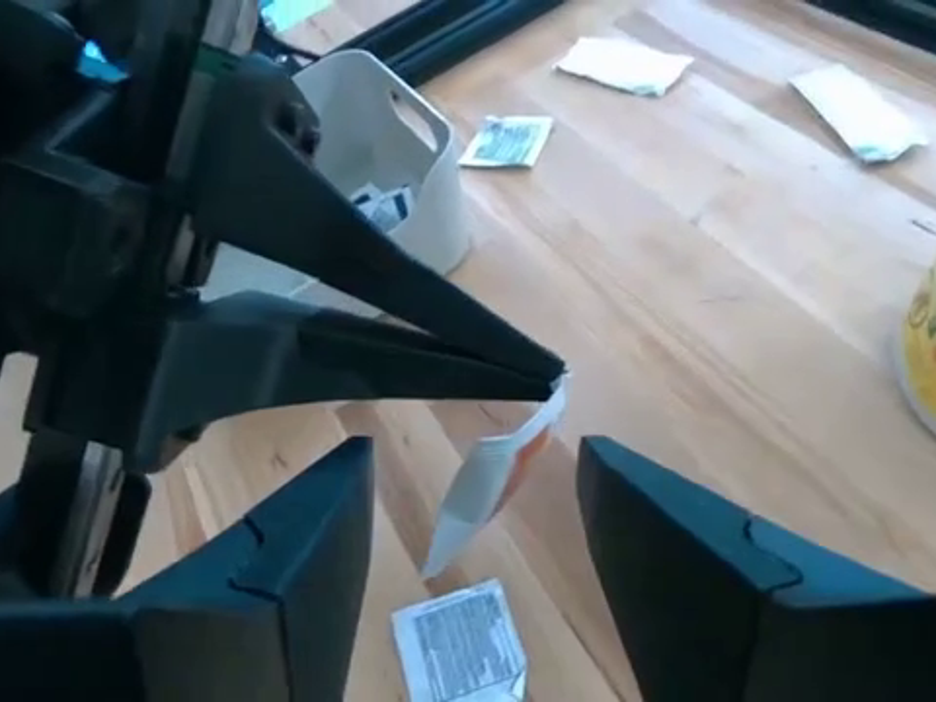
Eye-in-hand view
Lining up with the small white packet at (874, 127) — what's the left/right and up/down move for the gripper? Roughly is fine. Spell it out.
Answer:
right twenty-four centimetres and up five centimetres
how far is the small white packet at (874, 127) in front of gripper along the direction its pointing
Roughly is fine. Spell it out.
Answer:
twenty-seven centimetres
